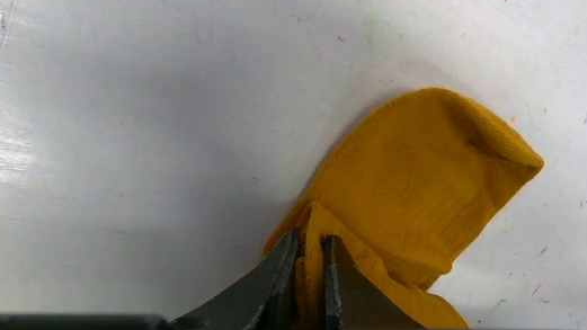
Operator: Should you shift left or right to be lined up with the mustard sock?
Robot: right
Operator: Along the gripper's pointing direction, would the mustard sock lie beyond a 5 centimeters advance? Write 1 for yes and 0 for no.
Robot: 0
